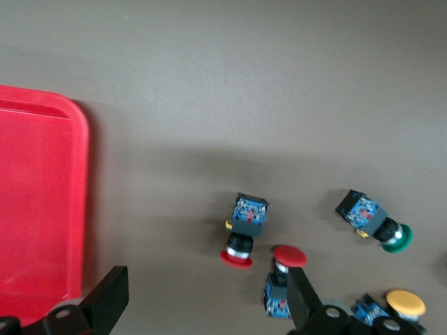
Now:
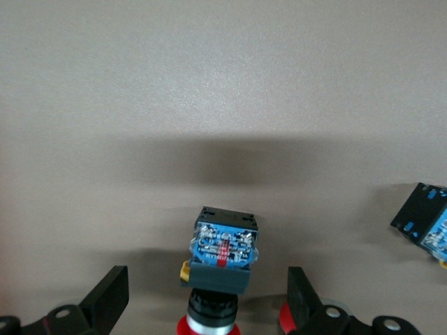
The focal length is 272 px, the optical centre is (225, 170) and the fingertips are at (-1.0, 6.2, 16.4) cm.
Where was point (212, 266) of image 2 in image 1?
[244, 221]
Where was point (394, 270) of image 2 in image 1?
[335, 235]
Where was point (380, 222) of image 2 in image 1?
[330, 208]
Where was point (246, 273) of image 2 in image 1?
[260, 226]
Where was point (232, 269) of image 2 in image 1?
[254, 223]
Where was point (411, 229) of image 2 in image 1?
[343, 212]
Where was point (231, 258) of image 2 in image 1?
[254, 218]
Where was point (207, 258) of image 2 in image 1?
[242, 217]
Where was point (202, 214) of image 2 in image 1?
[239, 195]
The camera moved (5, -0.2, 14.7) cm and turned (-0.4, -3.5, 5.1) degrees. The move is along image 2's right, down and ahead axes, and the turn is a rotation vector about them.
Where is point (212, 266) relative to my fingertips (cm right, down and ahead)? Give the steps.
In image 1: (244, 221)
Lens distortion: small
With the camera's turn undone = (244, 221) rotated by (0.4, 3.5, -5.1) degrees = (265, 217)
Parallax in x = 265 - 212 = 53 px
Pixels from centre = 265 - 225 = 40 px
Depth = (focal length * move right - pixels from centre * move ahead) / parallax = (272 * 5 - 40 * 14.7) / 53 = (1360 - 588) / 53 = 772 / 53 = 14.6 cm
Right of the camera = (x - centre x) * depth / focal length = (212 - 225) * 14.6 / 272 = -0.7 cm
Down from the camera = (y - centre y) * depth / focal length = (266 - 170) * 14.6 / 272 = 5.2 cm
Offset = (right, down, depth) - fingertips = (-0.7, 5.2, 14.6) - (-1.0, 6.2, 16.4) = (0.3, -1.0, -1.8) cm
Would the fingertips close on that exact spot? maybe
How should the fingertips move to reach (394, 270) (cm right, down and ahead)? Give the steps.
In image 1: (335, 235)
Lens distortion: small
With the camera's turn undone = (335, 235) rotated by (0.4, 3.5, -5.1) degrees = (360, 224)
Parallax in y = 224 - 270 = -46 px
Pixels from centre = 224 - 170 = 54 px
Depth = (focal length * move down - pixels from centre * move ahead) / parallax = (272 * (-0.2) - 54 * 14.7) / (-46) = (-54.4 - 793.8) / (-46) = -848.2 / (-46) = 18.4 cm
Right of the camera ~ 11.6 cm
Down from the camera ~ 6.9 cm
Offset = (right, down, depth) - fingertips = (11.6, 6.9, 18.4) - (-1.0, 6.2, 16.4) = (12.6, 0.7, 2.0) cm
Would the fingertips close on that exact spot? no
